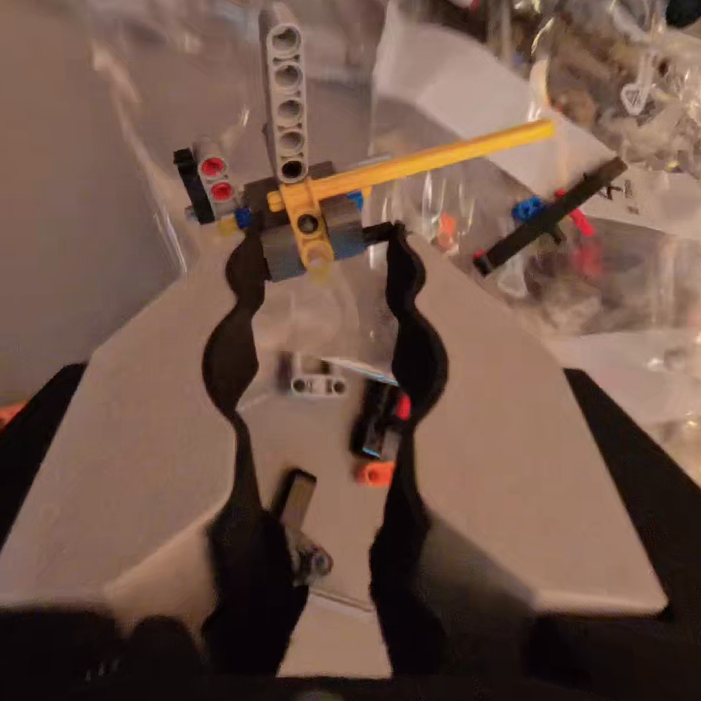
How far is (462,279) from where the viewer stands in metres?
0.12

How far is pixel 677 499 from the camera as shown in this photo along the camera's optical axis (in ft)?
0.25

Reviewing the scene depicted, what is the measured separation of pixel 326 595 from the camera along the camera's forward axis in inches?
8.38

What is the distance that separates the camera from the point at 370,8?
27.1 cm

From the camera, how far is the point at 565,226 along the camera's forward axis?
0.28m

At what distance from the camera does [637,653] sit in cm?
6.3

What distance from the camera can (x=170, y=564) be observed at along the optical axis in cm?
6.8

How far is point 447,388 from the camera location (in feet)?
0.30

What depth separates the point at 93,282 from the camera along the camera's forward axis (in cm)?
19.8

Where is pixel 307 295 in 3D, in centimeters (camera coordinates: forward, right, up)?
(23.2, -1.6, 2.2)
